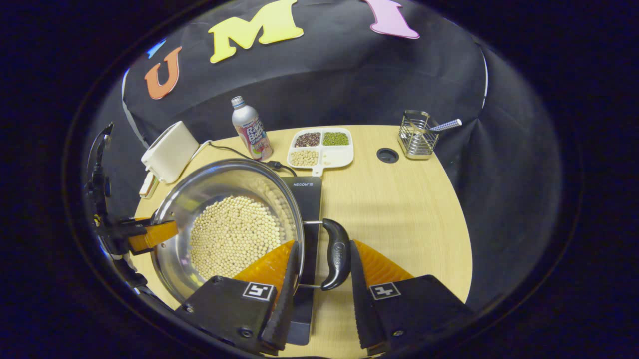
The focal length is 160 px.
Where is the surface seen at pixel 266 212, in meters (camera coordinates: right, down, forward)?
(-0.078, 0.048, 0.221)

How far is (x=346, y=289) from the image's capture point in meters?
0.189

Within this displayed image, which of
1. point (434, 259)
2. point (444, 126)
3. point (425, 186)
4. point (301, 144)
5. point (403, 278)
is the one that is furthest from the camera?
point (301, 144)

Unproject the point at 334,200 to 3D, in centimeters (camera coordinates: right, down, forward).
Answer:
(2.8, 3.8, 30.0)

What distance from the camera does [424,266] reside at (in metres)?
0.189

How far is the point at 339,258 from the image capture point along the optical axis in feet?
0.409

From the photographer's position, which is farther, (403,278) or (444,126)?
(444,126)

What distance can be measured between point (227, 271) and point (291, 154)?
12.71 inches

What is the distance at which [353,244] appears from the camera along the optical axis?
0.136 meters

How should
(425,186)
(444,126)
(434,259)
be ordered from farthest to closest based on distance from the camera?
1. (425,186)
2. (444,126)
3. (434,259)

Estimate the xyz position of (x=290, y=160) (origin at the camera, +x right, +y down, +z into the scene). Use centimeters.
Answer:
(-7.1, -6.0, 37.9)

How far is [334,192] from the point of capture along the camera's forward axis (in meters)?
0.312

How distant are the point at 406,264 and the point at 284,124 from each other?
1.975 ft

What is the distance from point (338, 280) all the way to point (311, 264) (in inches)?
3.59

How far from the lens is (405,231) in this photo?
23.9 cm

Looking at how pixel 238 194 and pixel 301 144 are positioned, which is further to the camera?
pixel 301 144

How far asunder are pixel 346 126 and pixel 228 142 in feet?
1.388

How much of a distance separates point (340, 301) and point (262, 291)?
187 millimetres

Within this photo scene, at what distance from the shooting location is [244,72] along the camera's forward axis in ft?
1.172

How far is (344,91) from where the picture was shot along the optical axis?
1.412 feet

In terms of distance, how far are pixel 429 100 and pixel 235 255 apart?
2.281 feet

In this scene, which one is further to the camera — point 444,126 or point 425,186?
point 425,186

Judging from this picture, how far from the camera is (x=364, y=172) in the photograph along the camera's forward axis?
33.3cm
